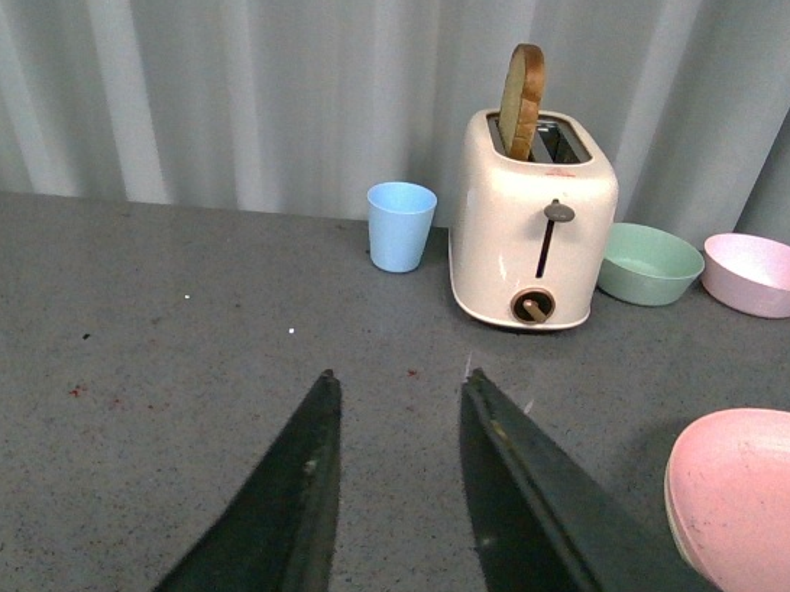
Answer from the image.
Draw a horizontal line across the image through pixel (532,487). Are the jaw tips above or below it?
In the image, the jaw tips are above pixel (532,487).

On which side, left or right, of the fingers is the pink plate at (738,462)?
The pink plate at (738,462)? right.

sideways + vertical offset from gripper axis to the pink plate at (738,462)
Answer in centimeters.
It's 28.2 centimeters to the right and 26.4 centimeters down.

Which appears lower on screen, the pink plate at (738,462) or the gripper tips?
In the frame, the pink plate at (738,462) appears lower than the gripper tips.

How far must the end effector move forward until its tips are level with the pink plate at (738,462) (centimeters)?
21.5 centimeters in the pointing direction.

